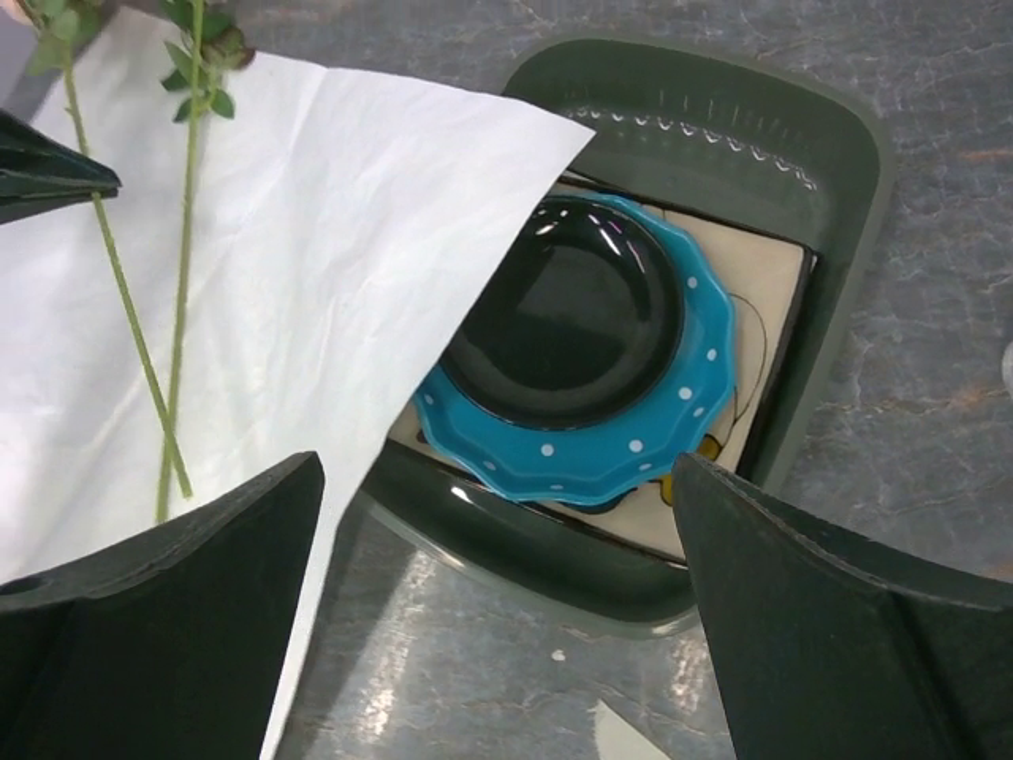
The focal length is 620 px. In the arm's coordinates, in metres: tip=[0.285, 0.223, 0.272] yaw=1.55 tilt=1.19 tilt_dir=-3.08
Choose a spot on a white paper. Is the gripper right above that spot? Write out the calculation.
White paper: at (364, 201)
Spot straight below the gripper: (575, 534)
Error right in the picture ~ -0.134 m
Error up in the picture ~ 0.223 m
Picture right, in the arm's axes = (cos(yaw), sin(yaw)) = (cos(1.55), sin(1.55)) = (0.021, 1.000)
Picture up, in the arm's axes = (-sin(yaw), cos(yaw)) = (-1.000, 0.021)
Move = error right * picture right + error up * picture up = -0.134 * (0.021, 1.000) + 0.223 * (-1.000, 0.021) = (-0.226, -0.129) m
New position = tip + move = (0.285, 0.223) + (-0.226, -0.129) = (0.059, 0.094) m
Distance to move = sqrt((-0.226)**2 + (-0.129)**2) = 0.260 m
Lined up (within 0.02 m)? 0.260 >= 0.02, so no
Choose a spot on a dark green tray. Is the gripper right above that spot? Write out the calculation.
Dark green tray: at (736, 141)
Spot straight below the gripper: (575, 534)
Error right in the picture ~ 0.121 m
Error up in the picture ~ 0.267 m
Picture right, in the arm's axes = (cos(yaw), sin(yaw)) = (cos(1.55), sin(1.55)) = (0.021, 1.000)
Picture up, in the arm's axes = (-sin(yaw), cos(yaw)) = (-1.000, 0.021)
Move = error right * picture right + error up * picture up = 0.121 * (0.021, 1.000) + 0.267 * (-1.000, 0.021) = (-0.264, 0.127) m
New position = tip + move = (0.285, 0.223) + (-0.264, 0.127) = (0.021, 0.350) m
Distance to move = sqrt((-0.264)**2 + 0.127**2) = 0.293 m
Lined up (within 0.02 m)? 0.293 >= 0.02, so no
